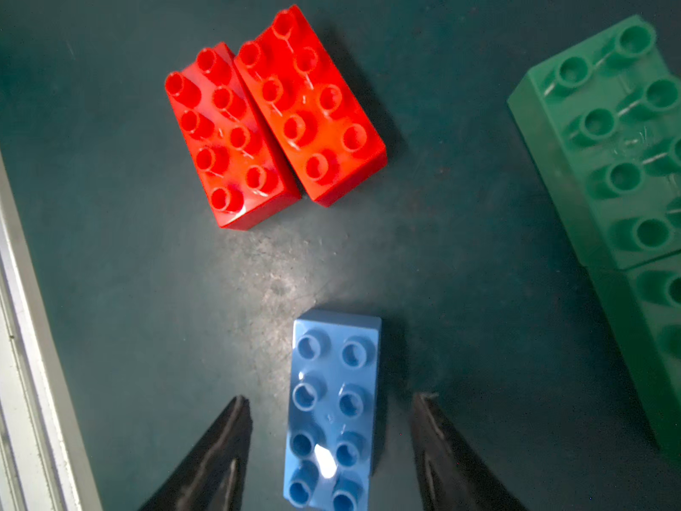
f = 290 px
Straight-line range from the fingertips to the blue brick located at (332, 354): 0.8in.
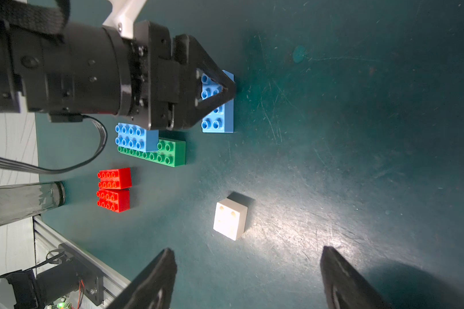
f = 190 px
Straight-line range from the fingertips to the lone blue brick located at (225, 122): 5.9in.
